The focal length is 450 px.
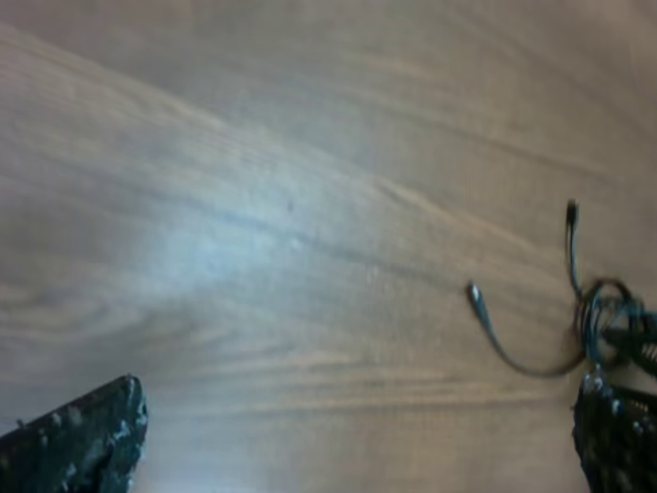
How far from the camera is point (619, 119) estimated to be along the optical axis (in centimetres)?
55.1

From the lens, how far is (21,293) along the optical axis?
30.7cm

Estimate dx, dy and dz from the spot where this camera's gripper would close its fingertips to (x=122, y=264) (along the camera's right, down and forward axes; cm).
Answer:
(-15.3, -2.1, 23.4)

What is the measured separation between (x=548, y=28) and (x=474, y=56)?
0.130 m

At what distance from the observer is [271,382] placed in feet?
1.205

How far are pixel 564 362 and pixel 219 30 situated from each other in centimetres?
49.5

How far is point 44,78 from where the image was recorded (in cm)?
31.5

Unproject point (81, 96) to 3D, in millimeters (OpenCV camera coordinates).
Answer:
(-171, -104, 323)

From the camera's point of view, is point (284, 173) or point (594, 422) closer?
point (594, 422)

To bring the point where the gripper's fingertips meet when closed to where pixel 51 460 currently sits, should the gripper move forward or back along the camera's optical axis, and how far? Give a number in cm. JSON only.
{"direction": "back", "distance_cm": 2.3}

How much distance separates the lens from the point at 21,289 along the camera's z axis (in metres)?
0.307

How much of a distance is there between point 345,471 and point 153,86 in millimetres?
351

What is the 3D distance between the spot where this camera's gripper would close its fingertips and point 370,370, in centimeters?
31.8

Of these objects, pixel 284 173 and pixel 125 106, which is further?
pixel 284 173

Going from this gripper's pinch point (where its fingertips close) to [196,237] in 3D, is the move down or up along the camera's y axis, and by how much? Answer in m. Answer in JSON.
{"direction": "up", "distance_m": 0.041}

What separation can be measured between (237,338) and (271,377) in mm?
43

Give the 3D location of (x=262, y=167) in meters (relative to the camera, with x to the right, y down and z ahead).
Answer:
(-0.053, -0.064, 0.370)

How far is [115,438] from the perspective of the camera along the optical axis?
0.088m

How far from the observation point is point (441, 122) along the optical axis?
0.440 m

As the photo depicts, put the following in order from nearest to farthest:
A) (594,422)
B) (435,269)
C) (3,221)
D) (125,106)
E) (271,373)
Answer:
(594,422), (3,221), (125,106), (271,373), (435,269)

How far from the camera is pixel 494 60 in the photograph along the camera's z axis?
471 mm

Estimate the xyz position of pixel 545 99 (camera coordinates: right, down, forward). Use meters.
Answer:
(0.254, -0.172, 0.499)

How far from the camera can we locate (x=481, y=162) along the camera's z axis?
459 mm

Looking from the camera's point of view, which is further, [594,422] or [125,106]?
[125,106]

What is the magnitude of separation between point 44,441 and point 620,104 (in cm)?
68.2

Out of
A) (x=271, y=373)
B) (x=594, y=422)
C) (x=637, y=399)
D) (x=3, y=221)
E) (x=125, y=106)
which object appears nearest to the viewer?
(x=594, y=422)

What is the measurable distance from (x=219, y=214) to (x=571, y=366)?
0.434 meters
